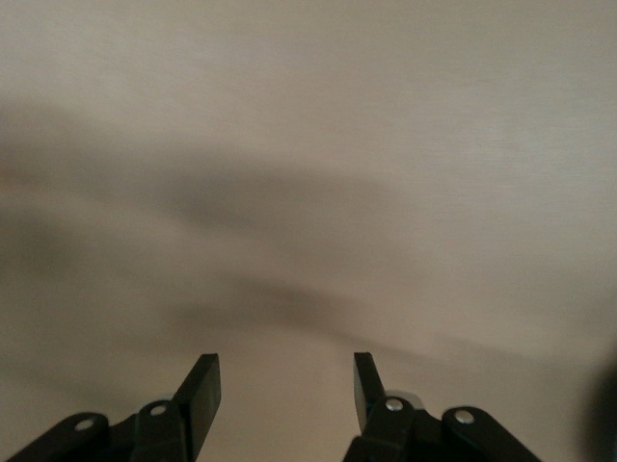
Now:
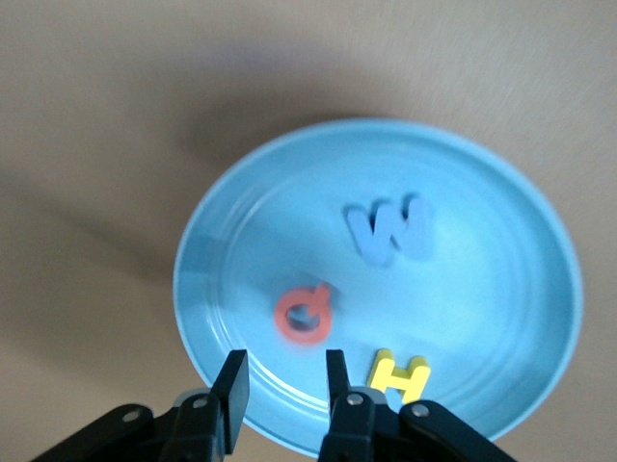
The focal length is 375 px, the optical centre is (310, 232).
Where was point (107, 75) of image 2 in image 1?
[504, 283]
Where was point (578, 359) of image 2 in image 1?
out of view
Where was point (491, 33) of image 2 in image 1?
out of view
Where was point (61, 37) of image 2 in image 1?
[461, 261]
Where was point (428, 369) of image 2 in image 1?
out of view
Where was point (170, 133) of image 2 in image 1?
[566, 320]
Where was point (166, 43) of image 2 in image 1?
[563, 249]
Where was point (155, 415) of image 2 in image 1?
on the gripper
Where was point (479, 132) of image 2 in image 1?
out of view
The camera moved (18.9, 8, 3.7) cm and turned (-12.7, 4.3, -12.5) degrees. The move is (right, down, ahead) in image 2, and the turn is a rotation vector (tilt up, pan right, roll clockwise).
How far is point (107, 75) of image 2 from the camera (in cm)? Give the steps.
In image 1: (504, 283)
Lens distortion: small
Corrected for the turn = (504, 283) rotated by (12.7, -4.3, 12.5) degrees = (461, 236)
Disparity in x = 461 - 107 = 354 px
Pixels from centre = 461 - 310 = 151 px
Depth = (focal length × move right - pixels from centre × move ahead) / disparity = (375 × 18.9 - 151 × 3.7) / 354 = (7087.5 - 558.7) / 354 = 6528.8 / 354 = 18.4 cm
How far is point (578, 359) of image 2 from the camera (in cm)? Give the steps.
In image 1: out of view, so can't triangulate
Estimated depth ≈ 20.0 cm
